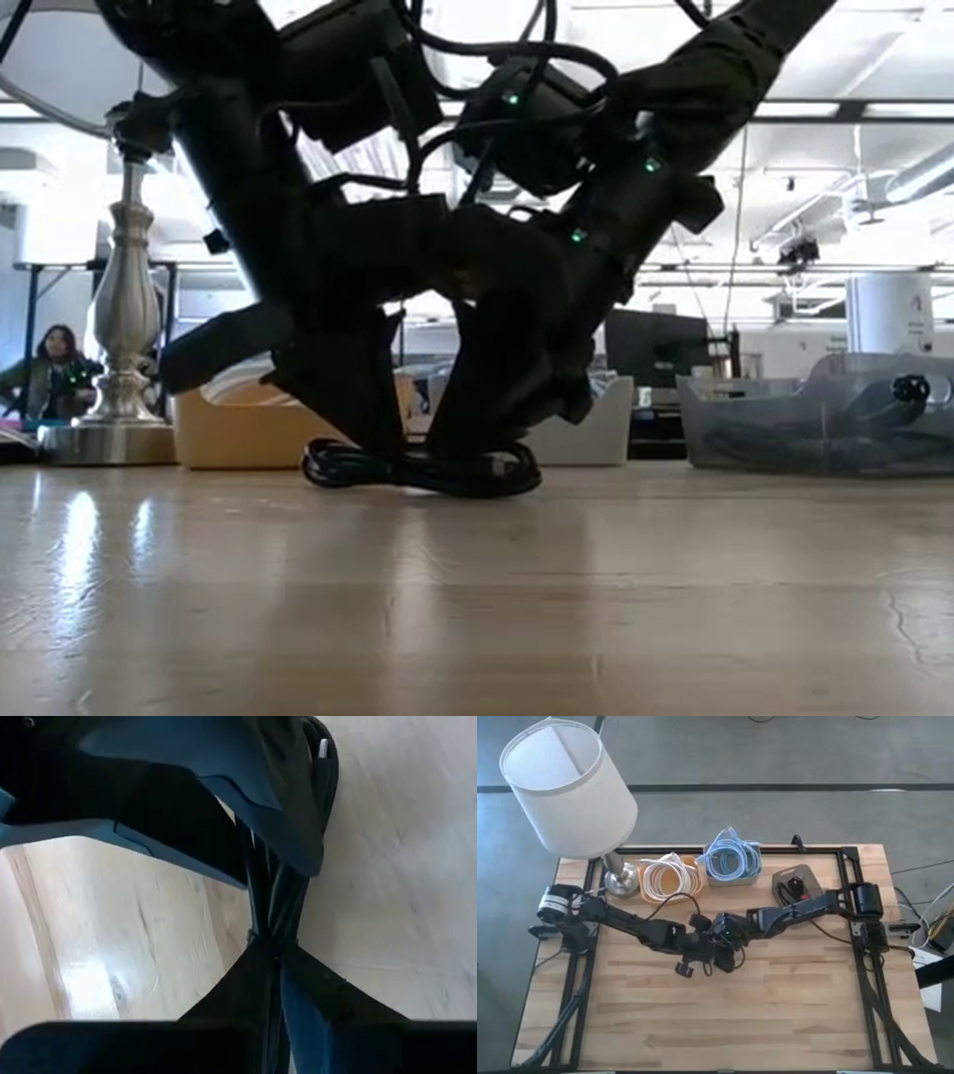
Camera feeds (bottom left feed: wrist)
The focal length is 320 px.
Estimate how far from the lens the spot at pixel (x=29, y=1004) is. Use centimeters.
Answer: ~18.6 centimeters
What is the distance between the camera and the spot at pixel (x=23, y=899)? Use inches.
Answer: ~7.4 inches
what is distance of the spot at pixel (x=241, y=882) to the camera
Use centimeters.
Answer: ~11.3 centimeters
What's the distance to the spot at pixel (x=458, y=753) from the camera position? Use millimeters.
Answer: ~103 millimeters
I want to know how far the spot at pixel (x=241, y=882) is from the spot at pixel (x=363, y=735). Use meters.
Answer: ~0.069 meters
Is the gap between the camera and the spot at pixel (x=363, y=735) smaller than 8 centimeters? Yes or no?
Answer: no
